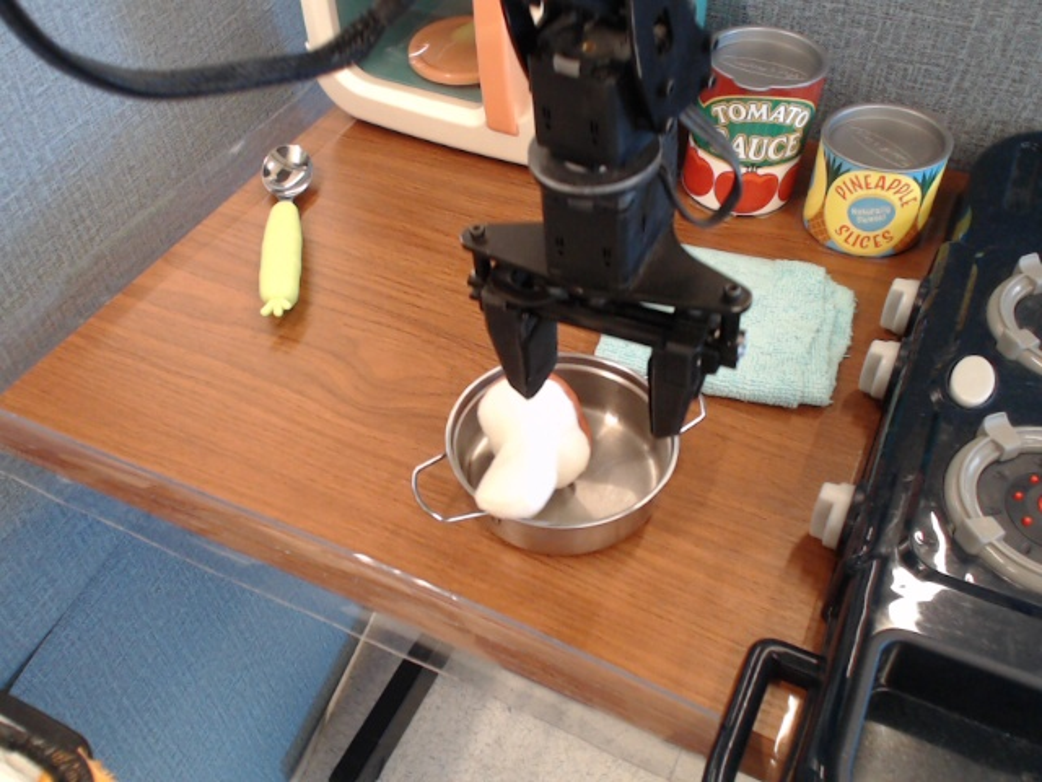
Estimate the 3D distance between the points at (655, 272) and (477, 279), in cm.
6.8
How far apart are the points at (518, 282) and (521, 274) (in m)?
0.003
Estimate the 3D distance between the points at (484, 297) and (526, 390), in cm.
4.6
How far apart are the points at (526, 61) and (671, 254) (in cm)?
8.2
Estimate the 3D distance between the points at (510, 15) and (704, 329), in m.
0.115
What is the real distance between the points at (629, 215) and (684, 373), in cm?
5.8
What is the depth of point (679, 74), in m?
0.274
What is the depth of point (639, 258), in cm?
31.9
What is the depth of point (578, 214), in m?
0.302
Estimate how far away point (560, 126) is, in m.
0.282
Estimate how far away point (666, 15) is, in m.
0.258
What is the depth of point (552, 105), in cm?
27.9
